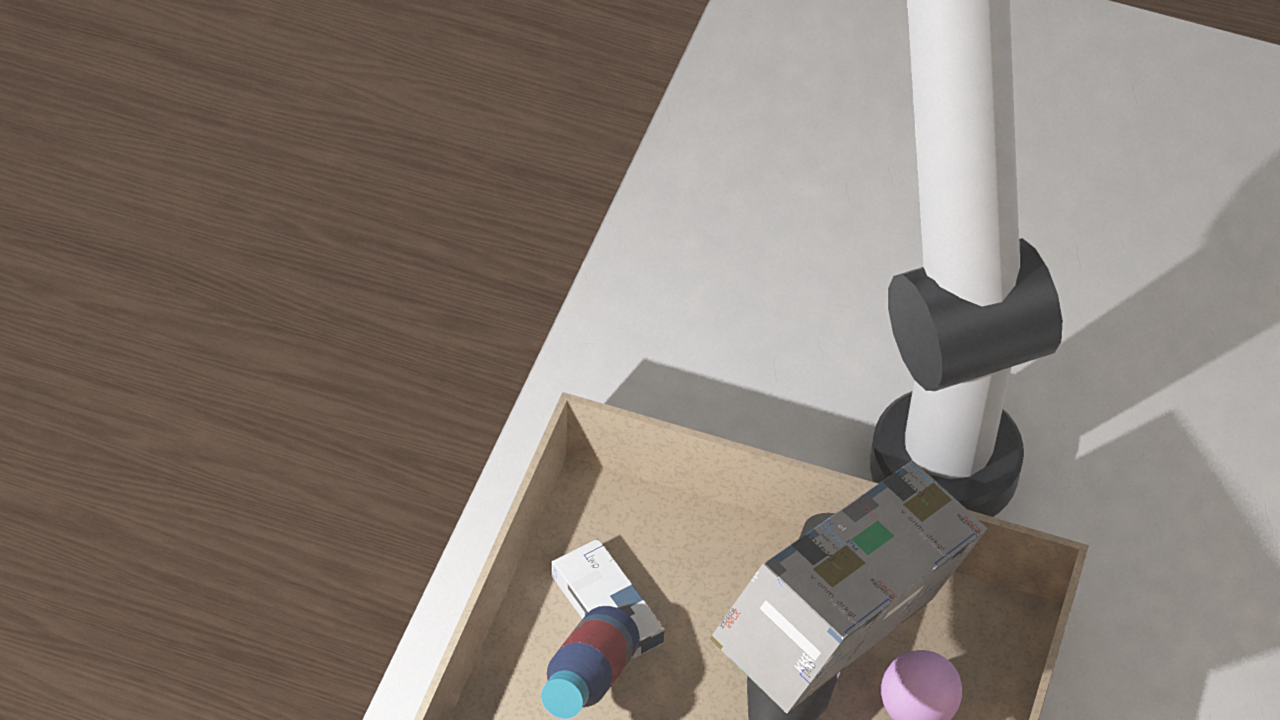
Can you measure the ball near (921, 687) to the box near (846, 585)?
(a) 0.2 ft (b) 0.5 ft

(b) 0.5 ft

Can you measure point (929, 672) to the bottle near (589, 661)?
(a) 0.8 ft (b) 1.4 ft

(a) 0.8 ft

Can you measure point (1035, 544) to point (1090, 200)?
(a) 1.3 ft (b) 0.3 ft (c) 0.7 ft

(a) 1.3 ft

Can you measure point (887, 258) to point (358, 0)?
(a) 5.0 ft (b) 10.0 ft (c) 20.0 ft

(a) 5.0 ft

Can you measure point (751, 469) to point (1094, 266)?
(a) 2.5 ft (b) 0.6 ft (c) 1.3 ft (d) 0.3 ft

(c) 1.3 ft

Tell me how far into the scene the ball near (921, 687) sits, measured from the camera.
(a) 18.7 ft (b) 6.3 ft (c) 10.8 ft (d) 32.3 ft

(b) 6.3 ft

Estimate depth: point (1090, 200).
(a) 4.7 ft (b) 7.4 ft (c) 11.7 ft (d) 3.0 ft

(b) 7.4 ft

